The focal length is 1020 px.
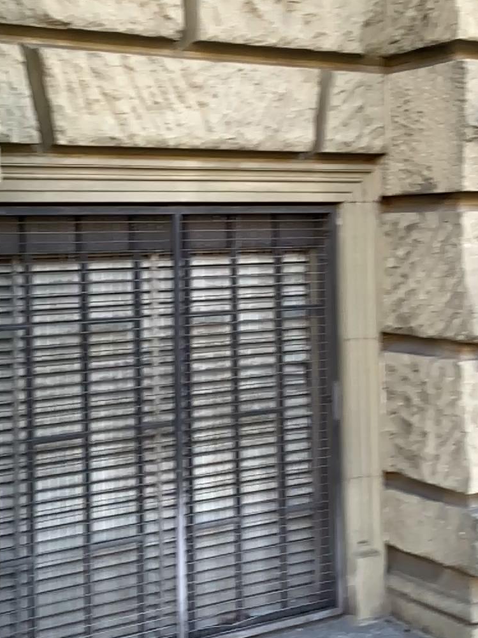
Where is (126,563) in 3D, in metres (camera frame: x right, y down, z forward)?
(-0.39, 0.84, 3.57)

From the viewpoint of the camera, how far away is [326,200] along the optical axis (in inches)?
147

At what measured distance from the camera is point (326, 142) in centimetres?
359

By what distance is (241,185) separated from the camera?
11.4 ft

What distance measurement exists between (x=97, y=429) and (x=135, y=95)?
1136 mm

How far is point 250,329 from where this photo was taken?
12.4 feet

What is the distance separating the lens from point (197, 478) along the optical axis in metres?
3.71

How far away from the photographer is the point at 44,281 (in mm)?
3294

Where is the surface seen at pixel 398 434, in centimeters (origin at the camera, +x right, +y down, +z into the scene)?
(55, 40, 363)

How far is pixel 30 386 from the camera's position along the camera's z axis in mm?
3316

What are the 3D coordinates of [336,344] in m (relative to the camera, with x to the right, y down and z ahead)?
(0.36, 0.09, 3.87)

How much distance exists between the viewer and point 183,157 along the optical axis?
3.31 metres

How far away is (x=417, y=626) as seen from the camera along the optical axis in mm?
3728
